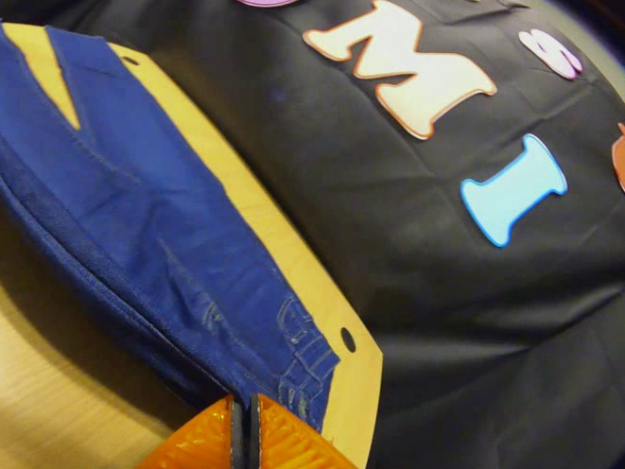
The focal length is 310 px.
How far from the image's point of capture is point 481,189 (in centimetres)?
53.9

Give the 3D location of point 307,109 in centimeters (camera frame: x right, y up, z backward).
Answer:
(0.3, 28.6, -56.2)

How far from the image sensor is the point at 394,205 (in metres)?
0.584

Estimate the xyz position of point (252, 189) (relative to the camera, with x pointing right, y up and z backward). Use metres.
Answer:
(-0.115, 0.102, -0.585)

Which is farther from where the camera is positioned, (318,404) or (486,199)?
(486,199)

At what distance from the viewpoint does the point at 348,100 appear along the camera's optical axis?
540 millimetres

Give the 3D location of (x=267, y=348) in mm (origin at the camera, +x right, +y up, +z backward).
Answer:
(-46, -140, -303)

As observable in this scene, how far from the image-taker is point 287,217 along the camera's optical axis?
65.9cm

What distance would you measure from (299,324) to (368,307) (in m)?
0.328

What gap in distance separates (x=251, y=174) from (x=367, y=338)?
48.9 cm

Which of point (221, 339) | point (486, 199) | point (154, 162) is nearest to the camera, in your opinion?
point (221, 339)

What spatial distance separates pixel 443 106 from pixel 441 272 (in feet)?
1.269

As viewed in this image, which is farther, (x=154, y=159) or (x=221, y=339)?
(x=154, y=159)

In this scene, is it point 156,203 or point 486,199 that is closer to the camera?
point 156,203

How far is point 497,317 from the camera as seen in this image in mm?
625

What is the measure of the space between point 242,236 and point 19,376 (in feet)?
1.132

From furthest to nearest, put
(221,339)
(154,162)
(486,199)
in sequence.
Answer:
(486,199) → (154,162) → (221,339)

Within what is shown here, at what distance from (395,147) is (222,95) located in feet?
1.294

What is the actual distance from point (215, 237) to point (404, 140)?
1.354 ft

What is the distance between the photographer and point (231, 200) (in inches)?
18.10

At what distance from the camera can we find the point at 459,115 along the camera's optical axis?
1.664ft

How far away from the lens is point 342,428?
33.3cm

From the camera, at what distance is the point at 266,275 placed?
408mm
